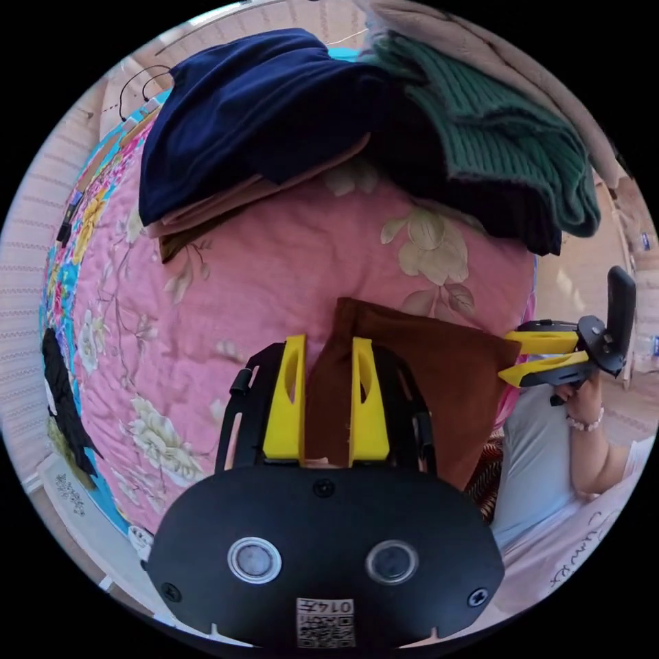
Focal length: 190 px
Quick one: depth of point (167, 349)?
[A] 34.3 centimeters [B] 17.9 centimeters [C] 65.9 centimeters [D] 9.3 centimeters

B

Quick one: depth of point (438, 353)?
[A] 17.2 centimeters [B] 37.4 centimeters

A

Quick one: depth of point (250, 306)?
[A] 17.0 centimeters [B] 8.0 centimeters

A

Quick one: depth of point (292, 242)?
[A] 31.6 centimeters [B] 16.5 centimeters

B

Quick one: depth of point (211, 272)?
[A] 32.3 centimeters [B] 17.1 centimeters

B

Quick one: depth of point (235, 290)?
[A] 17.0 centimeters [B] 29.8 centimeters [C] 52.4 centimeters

A

